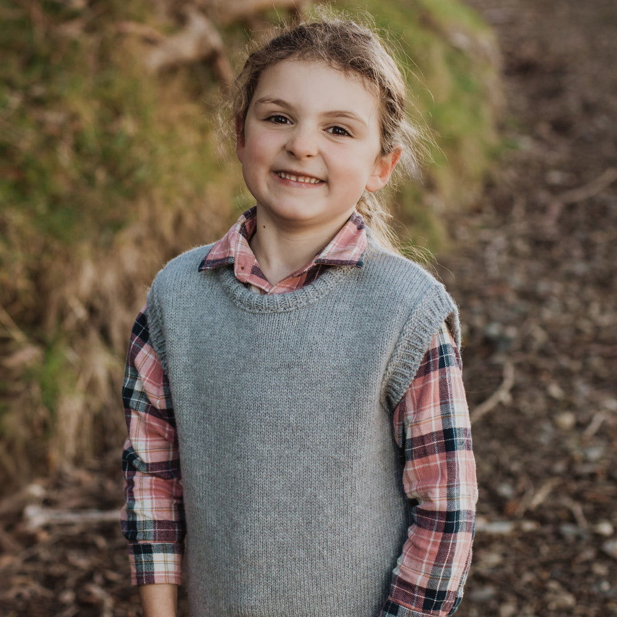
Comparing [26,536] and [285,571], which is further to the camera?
[26,536]

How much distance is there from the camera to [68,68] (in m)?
3.57

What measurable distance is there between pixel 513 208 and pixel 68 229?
4.00 metres

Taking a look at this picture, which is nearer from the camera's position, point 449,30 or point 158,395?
point 158,395

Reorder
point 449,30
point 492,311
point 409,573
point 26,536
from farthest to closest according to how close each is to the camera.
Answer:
point 449,30 > point 492,311 > point 26,536 > point 409,573

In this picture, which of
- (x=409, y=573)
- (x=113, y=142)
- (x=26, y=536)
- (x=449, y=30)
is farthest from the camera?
(x=449, y=30)

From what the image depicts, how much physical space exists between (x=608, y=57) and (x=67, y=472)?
325 inches

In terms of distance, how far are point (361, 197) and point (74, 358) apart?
6.59 ft

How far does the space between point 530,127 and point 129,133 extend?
4.99 metres

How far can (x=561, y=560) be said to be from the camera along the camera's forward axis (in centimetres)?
255

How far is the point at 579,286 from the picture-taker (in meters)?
4.69

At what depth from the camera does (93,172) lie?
3430 mm

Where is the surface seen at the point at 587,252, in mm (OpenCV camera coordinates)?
(2120, -424, 5102)

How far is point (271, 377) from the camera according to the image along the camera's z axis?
4.42ft

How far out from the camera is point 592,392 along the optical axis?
358 cm

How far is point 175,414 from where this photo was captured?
146cm

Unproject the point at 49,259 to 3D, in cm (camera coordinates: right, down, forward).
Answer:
(-123, -23, 319)

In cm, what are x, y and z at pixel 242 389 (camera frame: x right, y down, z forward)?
(-13, 16, 136)

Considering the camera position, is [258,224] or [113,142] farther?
[113,142]

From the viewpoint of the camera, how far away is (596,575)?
8.00 feet

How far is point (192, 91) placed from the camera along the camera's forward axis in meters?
4.25

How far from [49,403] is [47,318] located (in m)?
0.42

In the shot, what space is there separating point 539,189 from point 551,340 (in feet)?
7.99
